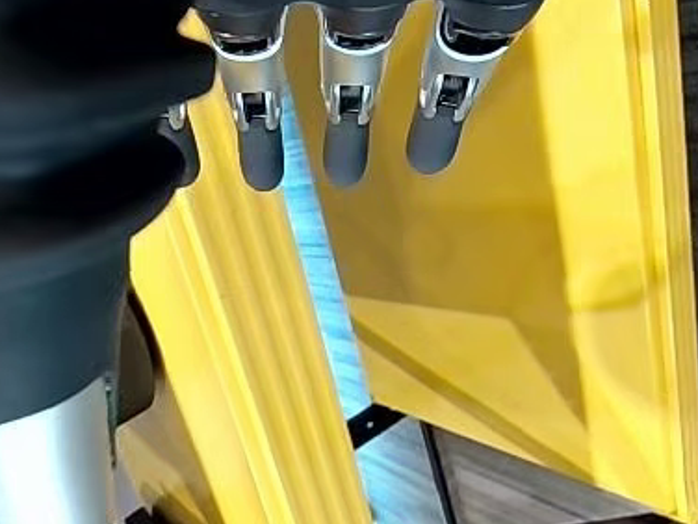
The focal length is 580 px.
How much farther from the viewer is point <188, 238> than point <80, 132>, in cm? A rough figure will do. 18 centimetres
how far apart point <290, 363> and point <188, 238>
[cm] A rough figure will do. 7 centimetres
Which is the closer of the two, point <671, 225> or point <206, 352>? Point <206, 352>
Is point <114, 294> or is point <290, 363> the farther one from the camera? Point <290, 363>
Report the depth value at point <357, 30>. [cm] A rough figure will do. 13 centimetres
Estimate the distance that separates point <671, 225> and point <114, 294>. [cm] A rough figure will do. 50 centimetres
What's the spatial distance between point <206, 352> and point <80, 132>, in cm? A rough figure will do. 22 centimetres
